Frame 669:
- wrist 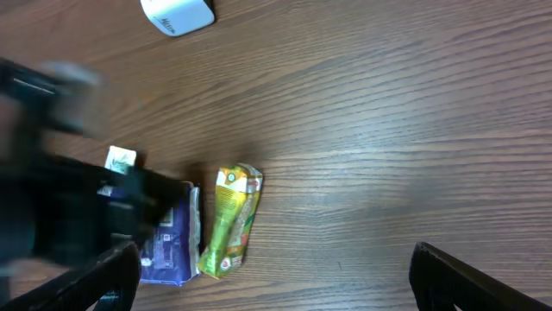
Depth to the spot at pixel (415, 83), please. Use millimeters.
Roughly 333 mm.
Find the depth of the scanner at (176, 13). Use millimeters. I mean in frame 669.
Approximately 395 mm.
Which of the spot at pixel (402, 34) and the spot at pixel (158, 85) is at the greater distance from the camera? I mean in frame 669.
The spot at pixel (158, 85).
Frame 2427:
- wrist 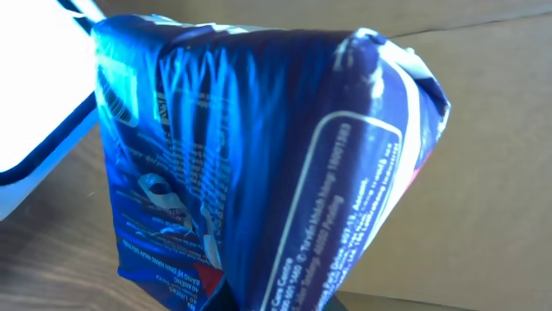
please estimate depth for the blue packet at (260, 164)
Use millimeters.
Around 65 mm.
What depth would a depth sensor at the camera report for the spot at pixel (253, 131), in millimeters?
Estimated at 65 mm.
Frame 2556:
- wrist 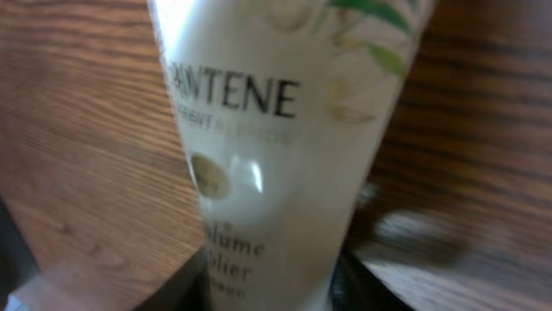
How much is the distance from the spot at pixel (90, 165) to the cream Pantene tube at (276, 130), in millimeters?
Estimated: 140 mm.
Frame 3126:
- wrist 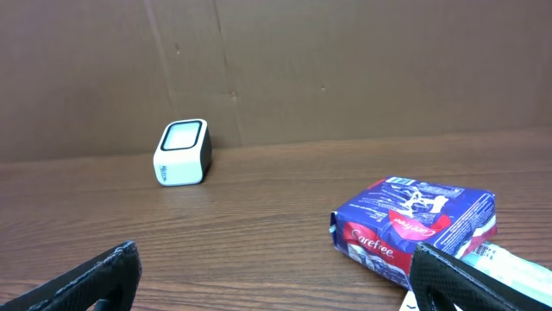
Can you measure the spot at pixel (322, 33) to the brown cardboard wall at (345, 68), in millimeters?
Estimated: 84 mm.
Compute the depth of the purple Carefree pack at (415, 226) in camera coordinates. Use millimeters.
Close to 261 mm.
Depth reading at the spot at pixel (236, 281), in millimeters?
The spot at pixel (236, 281) sits about 313 mm away.
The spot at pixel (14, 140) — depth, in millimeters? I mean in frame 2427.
Roughly 116 mm.
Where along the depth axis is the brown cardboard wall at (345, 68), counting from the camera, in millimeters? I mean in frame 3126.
Approximately 567 mm.
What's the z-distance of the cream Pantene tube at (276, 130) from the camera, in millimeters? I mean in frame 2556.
The depth is 57 mm.
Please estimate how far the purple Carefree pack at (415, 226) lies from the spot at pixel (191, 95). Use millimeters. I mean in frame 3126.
Roughly 530 mm.
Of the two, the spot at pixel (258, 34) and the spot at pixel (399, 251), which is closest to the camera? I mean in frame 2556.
The spot at pixel (258, 34) is closer.
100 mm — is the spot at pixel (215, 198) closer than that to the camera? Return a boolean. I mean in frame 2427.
True
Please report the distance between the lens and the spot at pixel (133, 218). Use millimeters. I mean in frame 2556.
The camera is 153 mm from the spot at pixel (133, 218).
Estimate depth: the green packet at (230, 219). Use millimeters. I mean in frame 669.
About 338 mm.
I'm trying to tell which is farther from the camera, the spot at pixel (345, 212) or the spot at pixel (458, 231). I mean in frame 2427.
I'd go with the spot at pixel (458, 231).
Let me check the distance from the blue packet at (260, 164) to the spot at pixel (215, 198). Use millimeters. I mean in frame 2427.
About 20 mm.
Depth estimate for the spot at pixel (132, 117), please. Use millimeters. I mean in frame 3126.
The spot at pixel (132, 117) sits about 679 mm away.
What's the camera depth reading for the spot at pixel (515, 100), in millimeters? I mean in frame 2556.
Approximately 61 mm.
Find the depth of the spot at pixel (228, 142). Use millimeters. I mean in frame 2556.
Estimated at 60 mm.
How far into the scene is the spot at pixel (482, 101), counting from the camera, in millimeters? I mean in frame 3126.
Approximately 558 mm.
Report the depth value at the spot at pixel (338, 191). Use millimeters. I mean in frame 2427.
57 mm, roughly.
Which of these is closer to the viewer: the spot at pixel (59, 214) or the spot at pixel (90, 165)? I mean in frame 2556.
The spot at pixel (90, 165), I think.
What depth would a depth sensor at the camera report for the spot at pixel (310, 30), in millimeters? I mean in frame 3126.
Approximately 545 mm.
